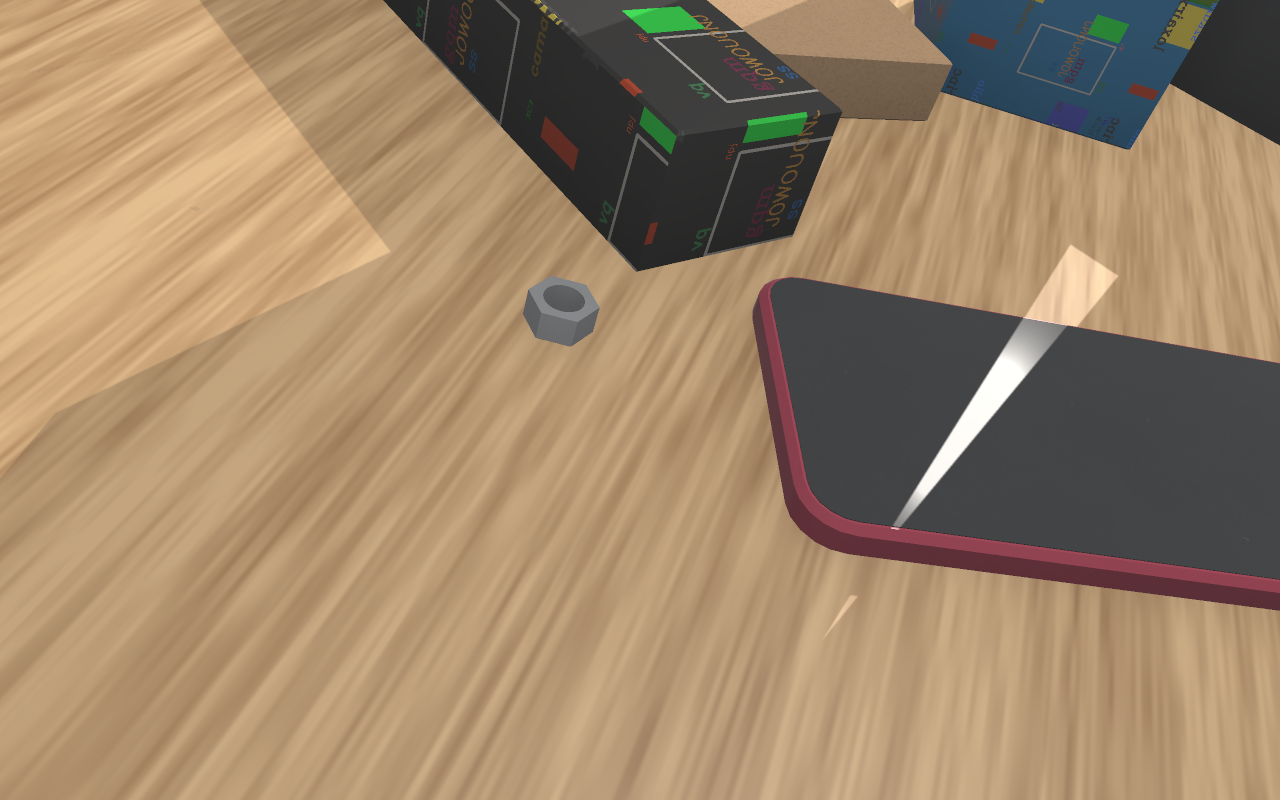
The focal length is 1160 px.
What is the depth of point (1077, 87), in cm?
36.2
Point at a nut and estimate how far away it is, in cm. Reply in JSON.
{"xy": [560, 311], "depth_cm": 23.1}
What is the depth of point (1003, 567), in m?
0.213
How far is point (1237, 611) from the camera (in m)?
0.225
